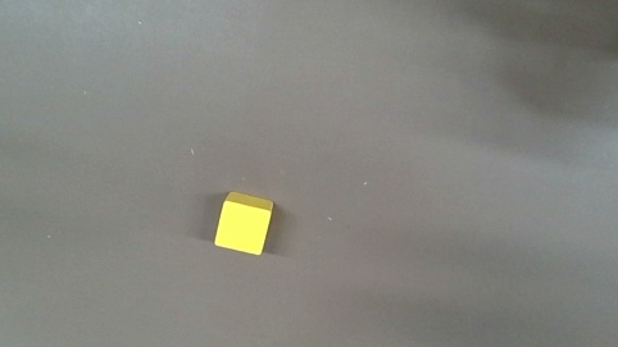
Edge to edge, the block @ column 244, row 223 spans 5 centimeters.
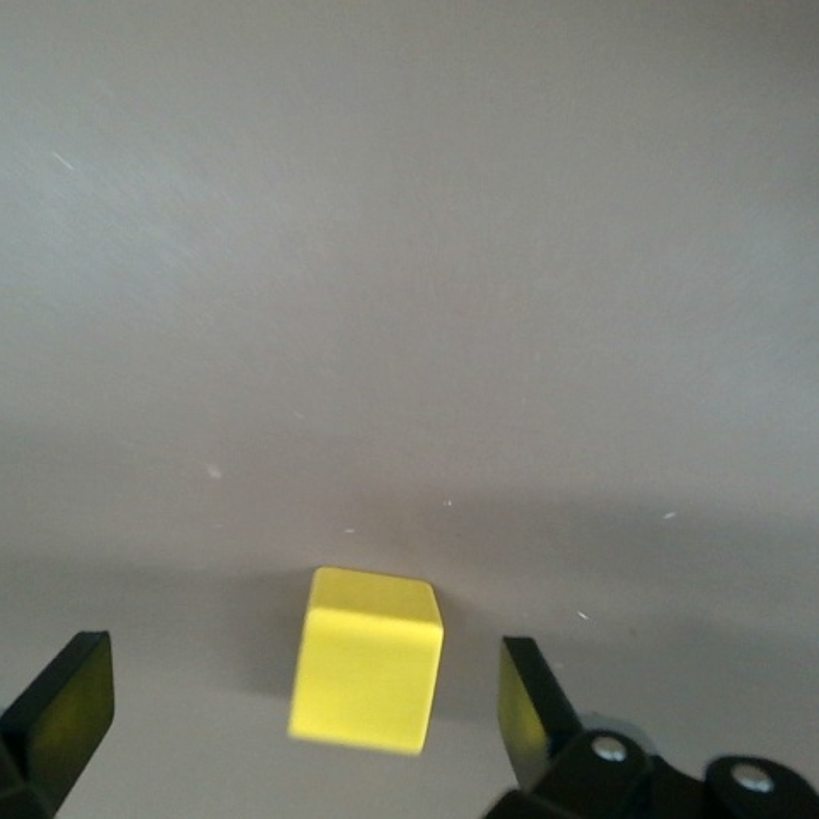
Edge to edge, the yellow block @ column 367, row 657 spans 5 centimeters.
